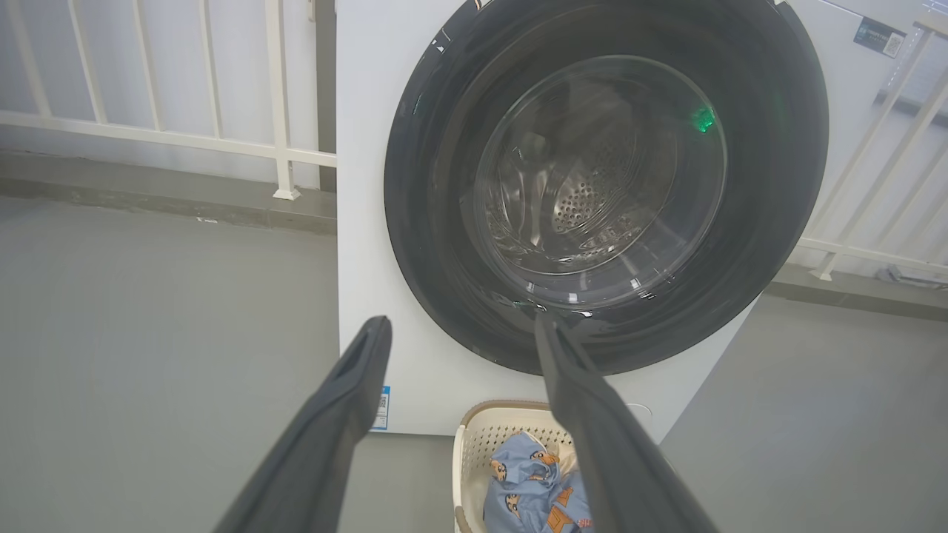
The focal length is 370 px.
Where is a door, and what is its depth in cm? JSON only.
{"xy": [445, 258], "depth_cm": 42.2}
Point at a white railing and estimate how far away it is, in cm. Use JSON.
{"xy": [147, 132], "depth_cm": 97.6}
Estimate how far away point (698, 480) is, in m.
0.63
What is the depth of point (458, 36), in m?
0.31
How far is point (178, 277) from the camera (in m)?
0.87
